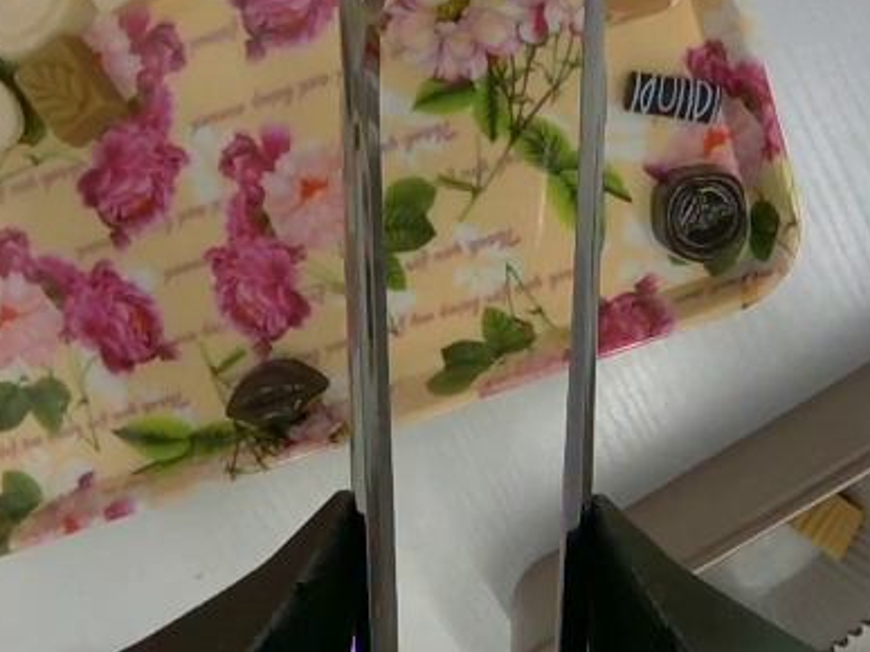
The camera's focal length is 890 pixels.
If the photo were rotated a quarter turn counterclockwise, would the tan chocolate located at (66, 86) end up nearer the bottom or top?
bottom
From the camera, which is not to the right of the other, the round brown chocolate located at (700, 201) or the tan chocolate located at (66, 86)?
the tan chocolate
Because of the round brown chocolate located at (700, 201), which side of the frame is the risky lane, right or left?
right
